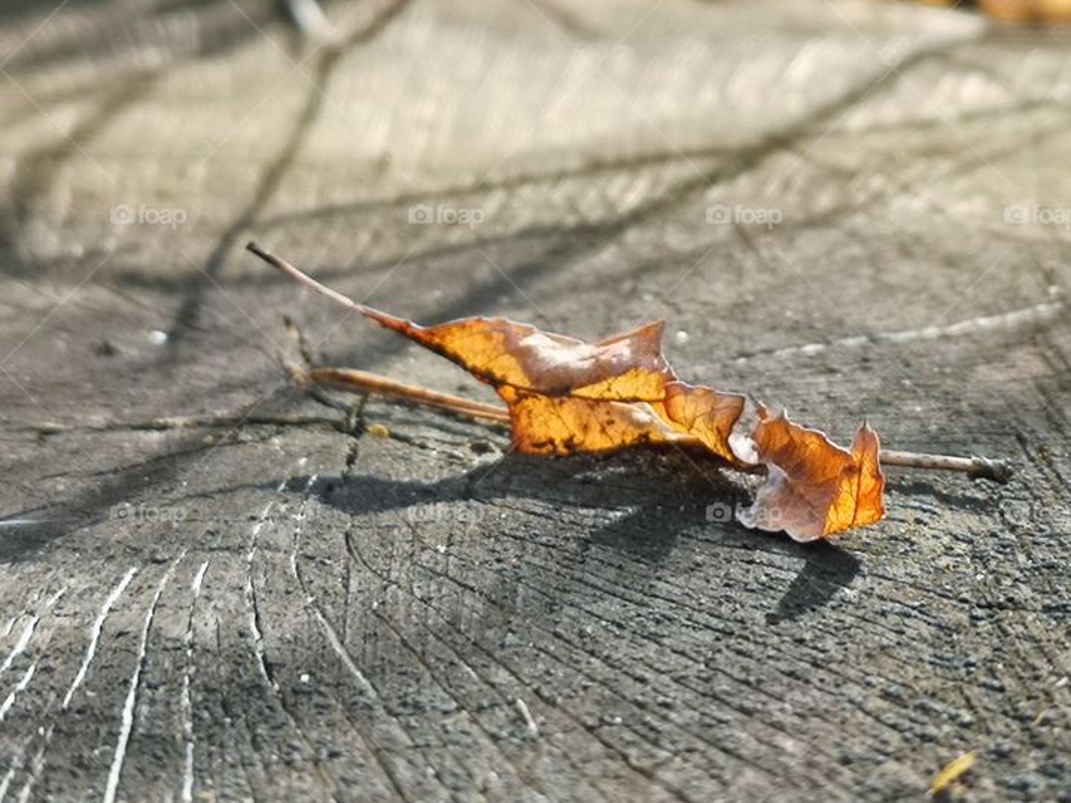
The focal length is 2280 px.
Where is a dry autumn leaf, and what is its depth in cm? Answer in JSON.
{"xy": [642, 416], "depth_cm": 24.6}
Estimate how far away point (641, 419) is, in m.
0.246
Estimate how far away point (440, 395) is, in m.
0.255
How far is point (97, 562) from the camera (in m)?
0.228
